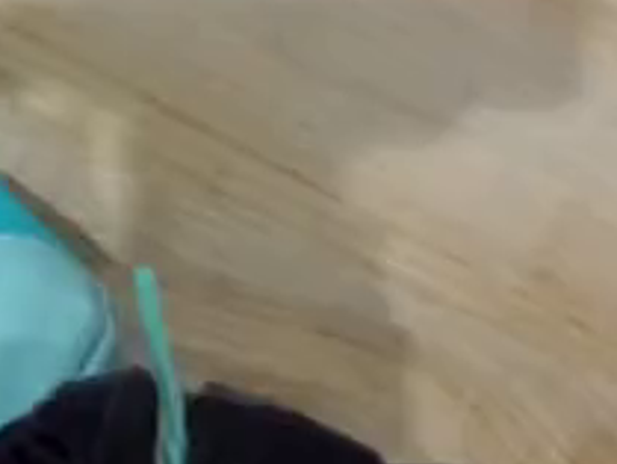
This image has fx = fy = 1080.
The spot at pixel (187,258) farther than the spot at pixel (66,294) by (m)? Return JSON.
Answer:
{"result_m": 0.075}
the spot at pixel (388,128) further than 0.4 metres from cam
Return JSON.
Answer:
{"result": false}
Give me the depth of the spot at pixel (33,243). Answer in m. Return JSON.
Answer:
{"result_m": 0.229}
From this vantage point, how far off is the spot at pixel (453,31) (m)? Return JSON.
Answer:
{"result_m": 0.312}
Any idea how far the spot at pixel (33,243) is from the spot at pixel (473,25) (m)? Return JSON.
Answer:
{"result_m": 0.146}
